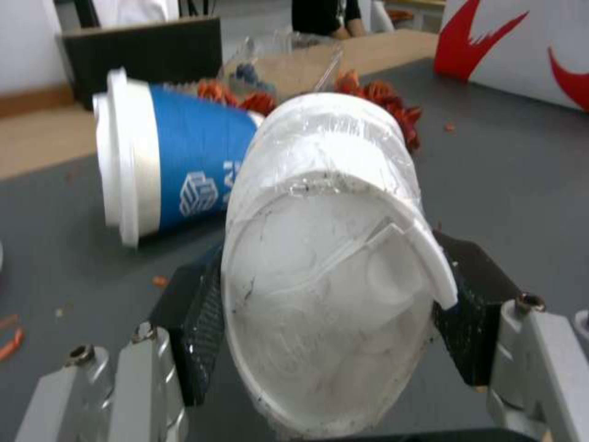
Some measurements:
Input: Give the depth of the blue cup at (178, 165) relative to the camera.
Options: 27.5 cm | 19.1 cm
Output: 19.1 cm
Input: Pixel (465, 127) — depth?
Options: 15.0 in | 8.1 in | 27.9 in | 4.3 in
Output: 15.0 in
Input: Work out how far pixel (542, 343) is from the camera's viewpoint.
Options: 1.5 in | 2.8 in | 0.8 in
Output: 2.8 in
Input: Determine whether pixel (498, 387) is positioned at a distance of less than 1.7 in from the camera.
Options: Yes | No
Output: No
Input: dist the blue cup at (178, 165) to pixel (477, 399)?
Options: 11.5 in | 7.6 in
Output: 7.6 in
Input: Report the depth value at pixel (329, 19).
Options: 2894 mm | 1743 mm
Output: 1743 mm
